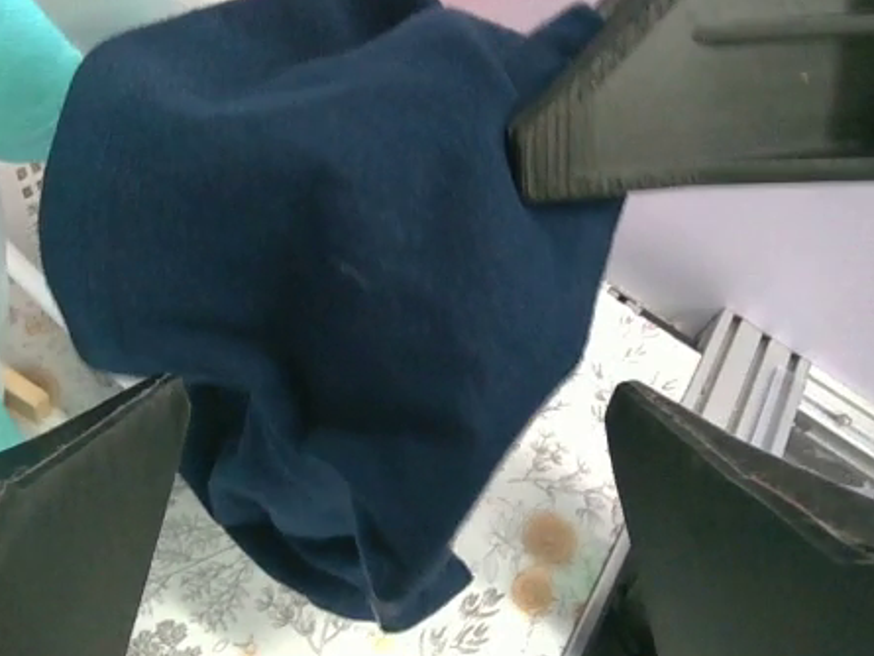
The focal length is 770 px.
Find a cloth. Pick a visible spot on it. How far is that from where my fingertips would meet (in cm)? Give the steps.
Where the fingertips would meet: pixel (388, 399), depth ≈ 14.9 cm
Cloth: pixel (305, 238), depth ≈ 12.6 cm
Ahead = object depth - fingertip depth = 12.6 - 14.9 = -2.3 cm
Right of the fingertips ≈ -1.3 cm
Down from the fingertips ≈ -2.9 cm
Straight-line distance = sqrt(ahead^2 + right^2 + down^2) = sqrt((-2.3)^2 + (-1.3)^2 + (-2.9)^2) = 3.9 cm
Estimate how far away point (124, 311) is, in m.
0.138
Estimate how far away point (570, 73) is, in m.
0.118
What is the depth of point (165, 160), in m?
0.130
